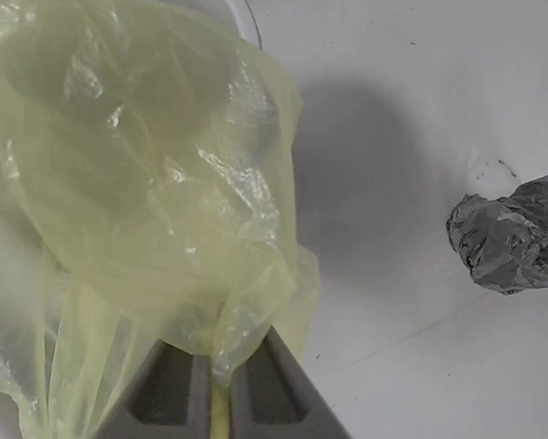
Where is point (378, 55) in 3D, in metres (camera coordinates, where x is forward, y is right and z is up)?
(0.380, 0.136, 0.193)

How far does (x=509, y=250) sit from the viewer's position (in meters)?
0.217

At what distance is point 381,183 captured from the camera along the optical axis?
0.379 meters

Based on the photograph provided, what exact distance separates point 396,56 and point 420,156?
0.125 m

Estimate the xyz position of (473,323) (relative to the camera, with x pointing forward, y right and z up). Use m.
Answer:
(0.363, 0.221, -0.123)

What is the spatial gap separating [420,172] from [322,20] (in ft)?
0.746

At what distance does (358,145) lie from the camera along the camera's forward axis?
15.09 inches

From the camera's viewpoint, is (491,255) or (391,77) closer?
(491,255)

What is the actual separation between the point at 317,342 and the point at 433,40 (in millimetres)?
380

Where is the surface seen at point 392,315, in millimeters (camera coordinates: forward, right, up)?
(376, 129, -107)

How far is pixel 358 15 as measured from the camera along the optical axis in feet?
1.261

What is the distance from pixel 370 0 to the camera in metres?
0.382

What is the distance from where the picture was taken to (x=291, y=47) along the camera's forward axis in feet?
1.302

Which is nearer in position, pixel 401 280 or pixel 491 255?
pixel 491 255

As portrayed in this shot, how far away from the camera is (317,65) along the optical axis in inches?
15.41

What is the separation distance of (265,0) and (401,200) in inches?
12.53

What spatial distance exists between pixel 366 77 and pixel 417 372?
0.342m

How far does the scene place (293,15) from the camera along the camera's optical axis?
1.302 feet

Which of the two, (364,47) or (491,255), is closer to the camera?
(491,255)

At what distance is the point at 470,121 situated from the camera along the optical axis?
363 mm

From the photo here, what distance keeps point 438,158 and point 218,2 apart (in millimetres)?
302
